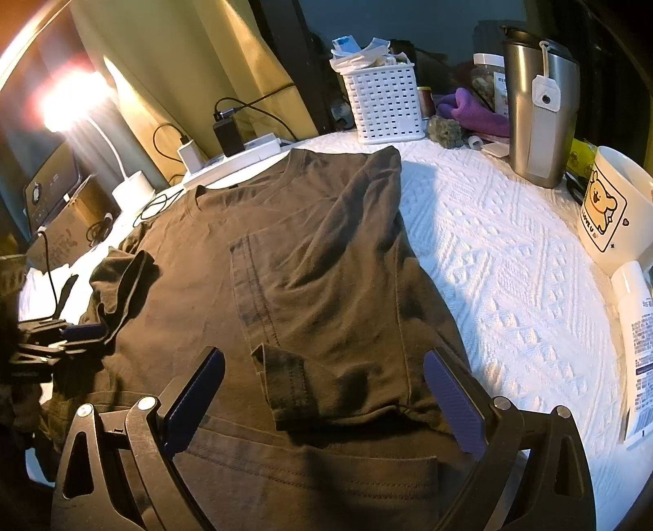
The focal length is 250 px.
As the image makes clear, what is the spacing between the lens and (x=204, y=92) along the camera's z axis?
0.316 m

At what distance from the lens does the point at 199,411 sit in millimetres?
77

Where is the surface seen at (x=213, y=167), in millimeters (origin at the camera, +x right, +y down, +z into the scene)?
(-190, -192, 370)

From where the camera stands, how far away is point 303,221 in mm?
220

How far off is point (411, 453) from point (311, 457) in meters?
0.047

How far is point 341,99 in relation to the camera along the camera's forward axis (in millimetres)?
334

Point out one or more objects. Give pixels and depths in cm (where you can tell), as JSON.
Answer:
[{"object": "white textured table cover", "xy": [510, 266], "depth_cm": 14.0}, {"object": "white bottle", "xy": [641, 335]}, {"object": "bear-print mug", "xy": [612, 208]}, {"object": "white slotted basket", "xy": [384, 102], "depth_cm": 26.4}, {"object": "lit white lamp", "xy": [131, 188], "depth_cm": 40.6}, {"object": "steel tumbler", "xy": [539, 106]}]

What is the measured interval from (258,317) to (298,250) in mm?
63

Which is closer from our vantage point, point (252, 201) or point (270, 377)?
point (270, 377)

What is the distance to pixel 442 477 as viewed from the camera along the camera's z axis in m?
0.075

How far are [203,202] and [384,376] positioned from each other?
12.84 inches

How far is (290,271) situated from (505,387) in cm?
16.2

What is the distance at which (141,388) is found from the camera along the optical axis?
0.493ft

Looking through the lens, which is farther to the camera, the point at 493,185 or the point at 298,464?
the point at 493,185

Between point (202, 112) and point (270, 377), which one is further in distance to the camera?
point (202, 112)

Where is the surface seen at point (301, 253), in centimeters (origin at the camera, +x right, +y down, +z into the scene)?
(-1.8, -2.1, 19.6)

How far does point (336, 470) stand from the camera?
9.0 cm

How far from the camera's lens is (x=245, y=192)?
0.293 m
